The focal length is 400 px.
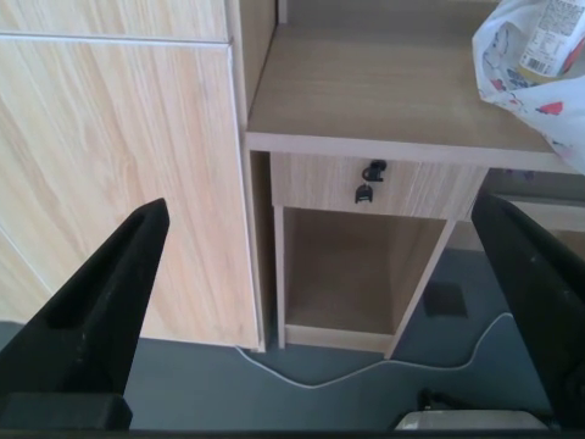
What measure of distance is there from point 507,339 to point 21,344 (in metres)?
1.205

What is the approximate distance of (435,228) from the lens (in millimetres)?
702

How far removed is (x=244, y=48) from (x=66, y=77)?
0.213 metres

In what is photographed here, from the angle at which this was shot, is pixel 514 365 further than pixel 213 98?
Yes

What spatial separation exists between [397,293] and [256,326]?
0.334 metres

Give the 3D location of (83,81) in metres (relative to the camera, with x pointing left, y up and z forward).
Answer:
(0.249, 0.164, 0.471)

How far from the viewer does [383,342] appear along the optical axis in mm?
980

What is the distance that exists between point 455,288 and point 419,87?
0.738 meters

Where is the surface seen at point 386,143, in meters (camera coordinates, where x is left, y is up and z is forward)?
(-0.117, 0.094, 0.511)

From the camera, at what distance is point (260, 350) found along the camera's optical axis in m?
0.996

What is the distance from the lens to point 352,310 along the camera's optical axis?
98.9 centimetres

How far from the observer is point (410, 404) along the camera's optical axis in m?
0.964

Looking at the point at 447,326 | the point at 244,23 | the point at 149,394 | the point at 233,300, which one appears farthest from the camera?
the point at 447,326

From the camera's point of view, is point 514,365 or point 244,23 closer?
point 244,23

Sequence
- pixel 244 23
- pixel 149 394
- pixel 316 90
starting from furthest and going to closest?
1. pixel 149 394
2. pixel 316 90
3. pixel 244 23

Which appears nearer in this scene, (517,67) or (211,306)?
(517,67)

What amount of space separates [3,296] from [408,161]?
0.908 m

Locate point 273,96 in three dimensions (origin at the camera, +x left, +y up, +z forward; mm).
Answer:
(28, 171, 570)

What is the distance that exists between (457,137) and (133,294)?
0.503 meters

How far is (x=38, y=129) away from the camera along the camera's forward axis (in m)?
0.525

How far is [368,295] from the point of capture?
39.94 inches

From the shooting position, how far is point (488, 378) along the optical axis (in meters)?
1.007

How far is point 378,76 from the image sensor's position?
0.612 meters
